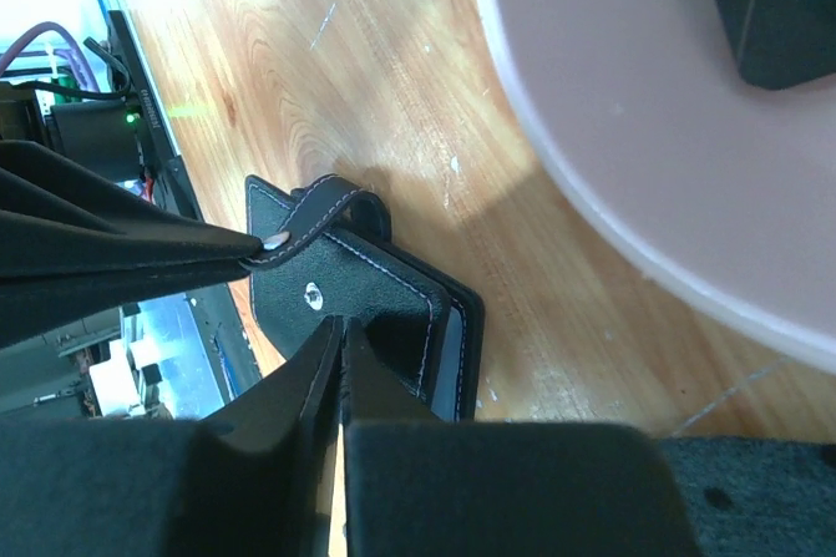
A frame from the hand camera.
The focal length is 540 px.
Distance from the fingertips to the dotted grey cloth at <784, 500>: 10 cm.
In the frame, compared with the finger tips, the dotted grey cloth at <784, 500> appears lower.
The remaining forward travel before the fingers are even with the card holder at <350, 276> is 1 cm.
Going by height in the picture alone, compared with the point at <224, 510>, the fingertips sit higher.
